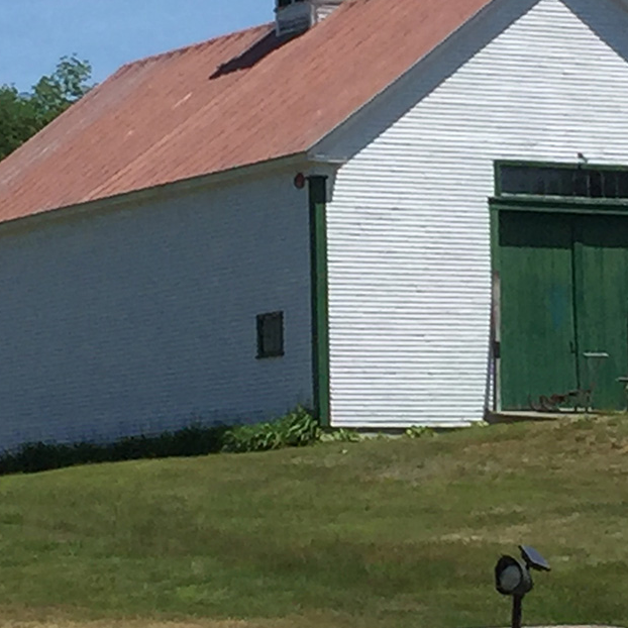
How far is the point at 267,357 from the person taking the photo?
3424 cm

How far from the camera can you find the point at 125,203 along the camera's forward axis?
37.1 metres

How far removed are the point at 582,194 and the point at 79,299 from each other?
306 inches

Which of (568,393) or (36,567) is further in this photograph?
(568,393)

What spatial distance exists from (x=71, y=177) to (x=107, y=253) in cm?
278

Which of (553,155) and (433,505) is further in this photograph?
(553,155)

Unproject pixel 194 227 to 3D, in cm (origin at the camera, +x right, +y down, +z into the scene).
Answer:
(-167, -121, 3581)

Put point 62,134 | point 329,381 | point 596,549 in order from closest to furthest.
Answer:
point 596,549 → point 329,381 → point 62,134

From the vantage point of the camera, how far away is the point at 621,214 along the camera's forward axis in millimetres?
35788

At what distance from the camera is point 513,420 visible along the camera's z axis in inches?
1336

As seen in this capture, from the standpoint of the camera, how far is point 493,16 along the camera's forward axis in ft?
115

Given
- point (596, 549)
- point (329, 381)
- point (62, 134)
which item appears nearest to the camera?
point (596, 549)

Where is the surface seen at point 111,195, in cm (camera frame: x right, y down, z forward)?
(-293, -172, 3708)

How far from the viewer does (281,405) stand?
3384 cm

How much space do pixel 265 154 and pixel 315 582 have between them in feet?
35.0

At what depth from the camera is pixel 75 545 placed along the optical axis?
27216 mm

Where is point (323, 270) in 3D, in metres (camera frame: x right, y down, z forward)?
(0.12, -0.57, 33.22)

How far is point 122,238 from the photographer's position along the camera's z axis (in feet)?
122

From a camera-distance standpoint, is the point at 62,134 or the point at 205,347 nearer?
the point at 205,347

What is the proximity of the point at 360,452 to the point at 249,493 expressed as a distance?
2.29 m

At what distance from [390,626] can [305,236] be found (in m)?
11.5

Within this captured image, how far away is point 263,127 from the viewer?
35756mm

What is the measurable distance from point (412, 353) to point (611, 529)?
812cm
